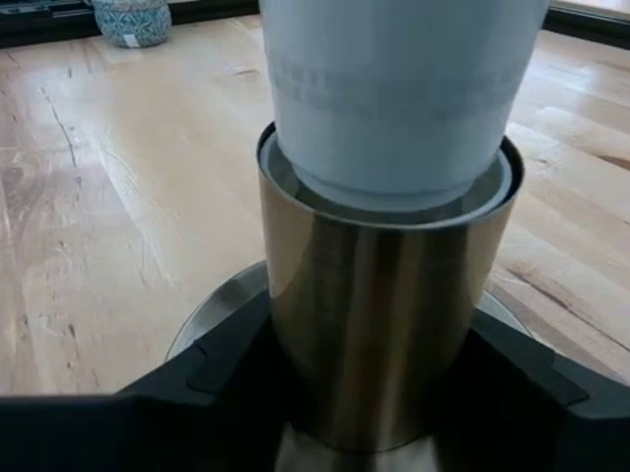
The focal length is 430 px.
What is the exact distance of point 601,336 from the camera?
133 mm

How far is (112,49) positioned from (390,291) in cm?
39.5

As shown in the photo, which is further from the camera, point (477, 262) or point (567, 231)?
point (567, 231)

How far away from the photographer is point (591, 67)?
0.34 metres

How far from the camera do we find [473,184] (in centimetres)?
6.1

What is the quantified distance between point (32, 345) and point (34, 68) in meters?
0.28

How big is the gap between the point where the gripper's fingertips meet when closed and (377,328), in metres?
0.04

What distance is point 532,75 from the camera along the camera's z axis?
0.33m

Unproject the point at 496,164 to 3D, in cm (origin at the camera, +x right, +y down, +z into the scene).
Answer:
(2.8, -1.1, 6.4)

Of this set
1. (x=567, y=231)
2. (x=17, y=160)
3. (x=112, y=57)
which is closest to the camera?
(x=567, y=231)

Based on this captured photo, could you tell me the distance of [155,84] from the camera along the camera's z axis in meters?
0.30

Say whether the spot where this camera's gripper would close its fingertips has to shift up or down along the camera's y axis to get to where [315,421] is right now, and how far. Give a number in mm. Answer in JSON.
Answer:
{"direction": "down", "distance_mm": 21}

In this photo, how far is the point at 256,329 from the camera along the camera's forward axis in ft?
0.27

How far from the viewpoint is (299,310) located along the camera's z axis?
0.237ft

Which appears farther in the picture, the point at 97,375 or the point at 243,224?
the point at 243,224

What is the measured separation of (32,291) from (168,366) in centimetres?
11.4

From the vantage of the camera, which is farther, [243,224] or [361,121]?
[243,224]

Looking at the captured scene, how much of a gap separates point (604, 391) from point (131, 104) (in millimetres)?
292

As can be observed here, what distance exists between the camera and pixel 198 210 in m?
0.19

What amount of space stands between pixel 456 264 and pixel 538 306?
0.10m

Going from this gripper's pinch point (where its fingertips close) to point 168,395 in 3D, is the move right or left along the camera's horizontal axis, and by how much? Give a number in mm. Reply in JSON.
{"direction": "left", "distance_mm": 33}

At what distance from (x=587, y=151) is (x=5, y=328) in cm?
27.8

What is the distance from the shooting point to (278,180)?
0.07 meters

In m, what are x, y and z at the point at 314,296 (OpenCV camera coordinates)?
(0.000, 0.010, 0.068)

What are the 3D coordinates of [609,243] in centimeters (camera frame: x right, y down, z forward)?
(12.0, 0.3, 16.8)

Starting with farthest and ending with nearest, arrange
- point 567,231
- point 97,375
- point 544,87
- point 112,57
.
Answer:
point 112,57 > point 544,87 > point 567,231 > point 97,375

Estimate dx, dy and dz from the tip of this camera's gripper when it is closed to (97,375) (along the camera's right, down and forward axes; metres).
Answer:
(-0.077, 0.022, 0.016)
